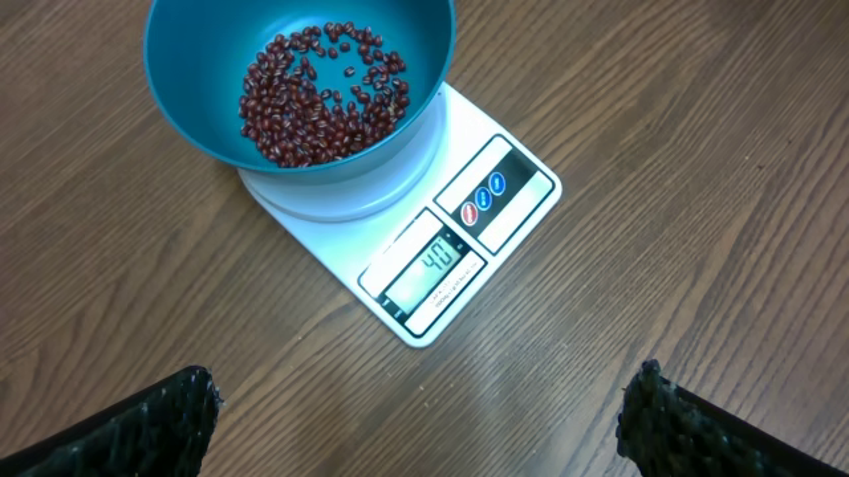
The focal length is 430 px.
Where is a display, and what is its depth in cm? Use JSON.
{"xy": [431, 265], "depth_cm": 27.9}
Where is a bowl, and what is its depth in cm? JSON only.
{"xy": [207, 35], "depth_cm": 26.5}
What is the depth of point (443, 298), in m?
0.276
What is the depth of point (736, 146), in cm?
31.4
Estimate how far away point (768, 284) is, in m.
0.290
